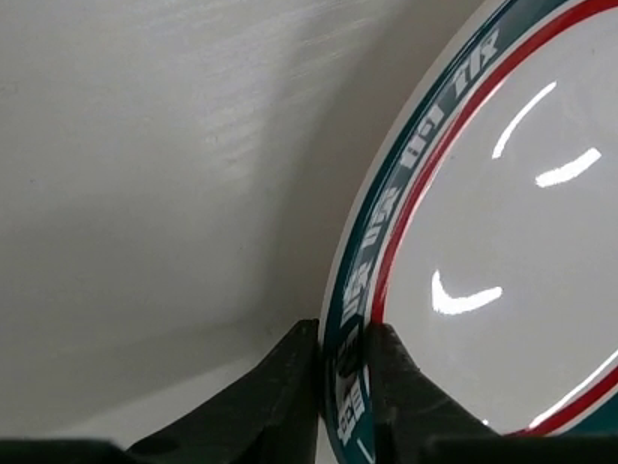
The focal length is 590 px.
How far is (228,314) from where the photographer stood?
138 mm

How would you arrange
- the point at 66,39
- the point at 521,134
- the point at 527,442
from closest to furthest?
the point at 527,442 → the point at 66,39 → the point at 521,134

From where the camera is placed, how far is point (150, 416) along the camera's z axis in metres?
0.141

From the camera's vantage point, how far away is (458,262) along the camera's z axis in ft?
0.523

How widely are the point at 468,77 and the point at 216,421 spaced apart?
0.083 meters

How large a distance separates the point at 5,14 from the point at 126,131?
2.5 centimetres

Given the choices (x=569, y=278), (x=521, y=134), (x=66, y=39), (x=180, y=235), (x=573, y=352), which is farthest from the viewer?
(x=573, y=352)

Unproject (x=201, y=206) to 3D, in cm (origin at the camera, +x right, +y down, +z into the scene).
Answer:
(-2.2, -0.5, 12.3)

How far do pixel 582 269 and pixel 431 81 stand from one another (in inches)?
4.21

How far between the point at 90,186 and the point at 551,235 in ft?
0.420

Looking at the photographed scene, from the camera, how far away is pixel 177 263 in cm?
12.7

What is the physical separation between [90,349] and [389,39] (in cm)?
9.0

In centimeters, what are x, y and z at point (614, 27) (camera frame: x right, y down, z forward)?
(7.6, -5.1, 14.2)

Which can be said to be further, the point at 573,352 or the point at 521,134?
the point at 573,352

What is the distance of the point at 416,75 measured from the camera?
0.131 metres

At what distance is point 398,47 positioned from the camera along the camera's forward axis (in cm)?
12.6

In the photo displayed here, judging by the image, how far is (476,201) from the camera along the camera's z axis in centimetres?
15.2

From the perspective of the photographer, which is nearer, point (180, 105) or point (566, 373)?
point (180, 105)

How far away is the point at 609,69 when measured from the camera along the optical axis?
14.9 cm

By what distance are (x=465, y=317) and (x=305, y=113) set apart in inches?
3.32

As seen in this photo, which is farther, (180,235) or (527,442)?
(180,235)

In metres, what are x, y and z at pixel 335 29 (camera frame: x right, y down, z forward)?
(0.005, -0.040, 0.118)

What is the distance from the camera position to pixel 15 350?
12.0 cm
